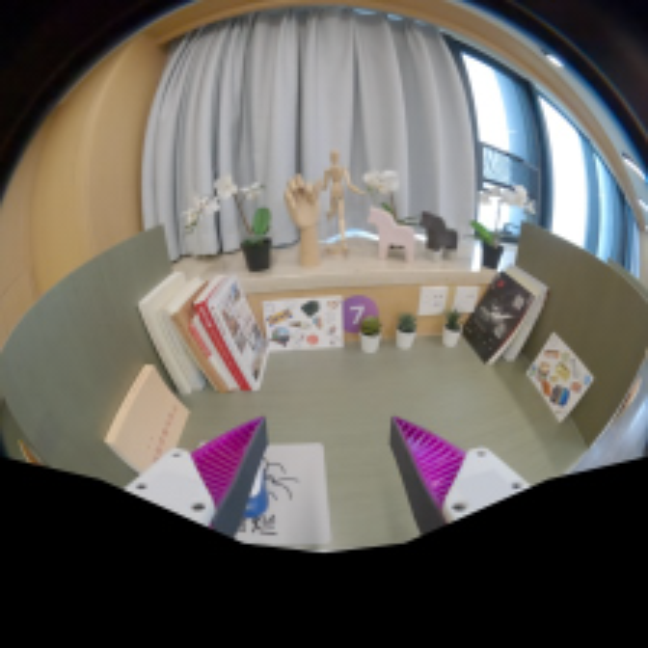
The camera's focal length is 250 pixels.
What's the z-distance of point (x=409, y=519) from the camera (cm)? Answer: Somewhere near 29.7cm.
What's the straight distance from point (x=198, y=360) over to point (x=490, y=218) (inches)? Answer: Somewhere around 60.4in.
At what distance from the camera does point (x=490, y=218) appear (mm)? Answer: About 1122mm.
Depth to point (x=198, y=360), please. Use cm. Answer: It's about 51.3cm away.
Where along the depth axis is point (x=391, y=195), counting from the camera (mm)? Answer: About 742mm from the camera.
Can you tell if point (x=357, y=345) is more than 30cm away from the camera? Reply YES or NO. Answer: YES
